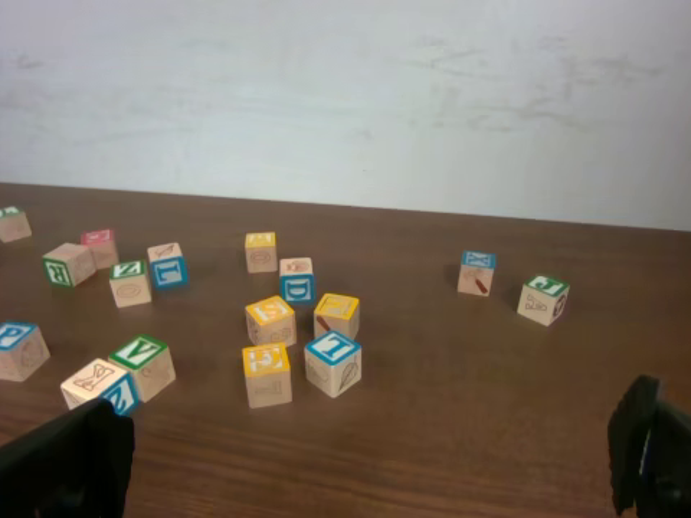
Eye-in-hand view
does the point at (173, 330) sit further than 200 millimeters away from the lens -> Yes
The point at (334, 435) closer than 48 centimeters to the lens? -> Yes
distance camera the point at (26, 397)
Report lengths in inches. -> 13.1 inches
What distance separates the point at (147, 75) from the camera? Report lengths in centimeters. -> 59.7 centimeters
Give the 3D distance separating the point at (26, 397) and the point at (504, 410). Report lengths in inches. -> 13.4 inches
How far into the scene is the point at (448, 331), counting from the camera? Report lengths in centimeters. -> 40.2 centimeters
